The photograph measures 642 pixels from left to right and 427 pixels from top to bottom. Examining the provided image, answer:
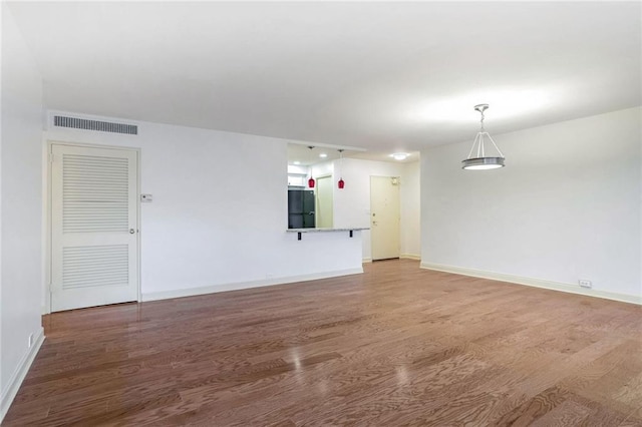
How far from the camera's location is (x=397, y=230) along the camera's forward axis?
9.03 metres

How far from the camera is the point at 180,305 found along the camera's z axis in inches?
177

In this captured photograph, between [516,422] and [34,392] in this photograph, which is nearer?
[516,422]

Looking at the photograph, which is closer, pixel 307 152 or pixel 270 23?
pixel 270 23

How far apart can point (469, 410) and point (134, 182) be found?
4.72 m

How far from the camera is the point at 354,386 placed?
233 centimetres

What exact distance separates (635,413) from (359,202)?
6.59m

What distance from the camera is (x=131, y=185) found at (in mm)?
4684

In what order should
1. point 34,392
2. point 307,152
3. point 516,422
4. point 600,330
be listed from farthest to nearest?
point 307,152
point 600,330
point 34,392
point 516,422

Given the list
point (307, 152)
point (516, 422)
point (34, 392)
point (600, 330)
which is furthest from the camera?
point (307, 152)

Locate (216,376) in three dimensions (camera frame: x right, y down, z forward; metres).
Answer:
(-0.78, 1.22, 2.50)

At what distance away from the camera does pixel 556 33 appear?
248 cm

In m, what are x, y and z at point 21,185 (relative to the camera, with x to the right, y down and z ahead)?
(-2.22, -0.20, 2.47)

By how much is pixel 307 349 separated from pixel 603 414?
6.76 ft

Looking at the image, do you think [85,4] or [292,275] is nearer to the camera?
[85,4]

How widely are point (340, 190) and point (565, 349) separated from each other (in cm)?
570

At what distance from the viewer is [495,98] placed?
3.88 meters

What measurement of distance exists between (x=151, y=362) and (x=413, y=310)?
290 cm

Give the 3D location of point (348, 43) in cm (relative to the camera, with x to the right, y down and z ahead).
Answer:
(21, -132, 259)

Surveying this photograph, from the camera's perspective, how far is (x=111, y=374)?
254 cm

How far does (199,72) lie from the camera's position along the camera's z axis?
3117mm

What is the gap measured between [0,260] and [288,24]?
236cm

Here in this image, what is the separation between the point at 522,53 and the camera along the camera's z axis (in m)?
2.79
